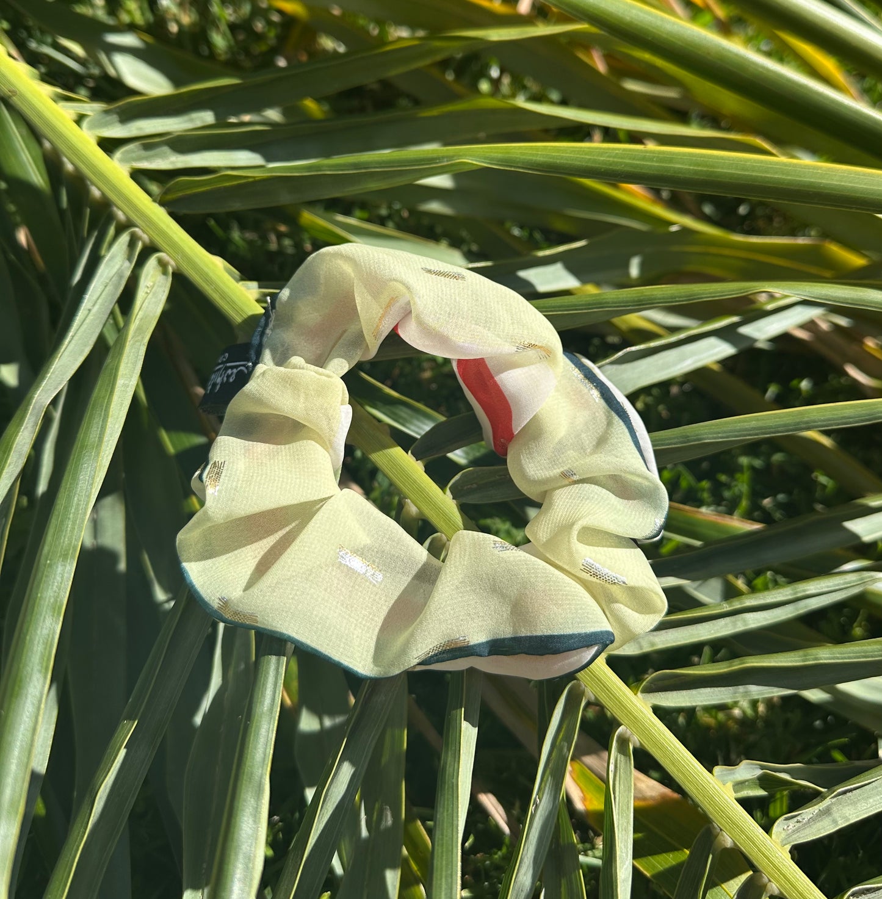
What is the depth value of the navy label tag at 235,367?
0.253 metres
